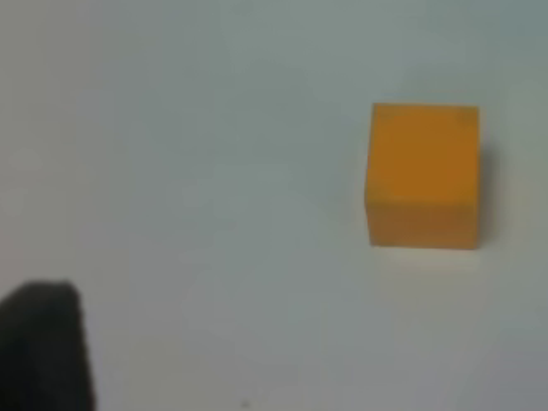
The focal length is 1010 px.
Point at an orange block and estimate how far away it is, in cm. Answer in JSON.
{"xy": [421, 186], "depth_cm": 35.5}
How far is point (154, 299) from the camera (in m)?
0.373
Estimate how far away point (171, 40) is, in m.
0.443
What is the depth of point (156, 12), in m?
0.452
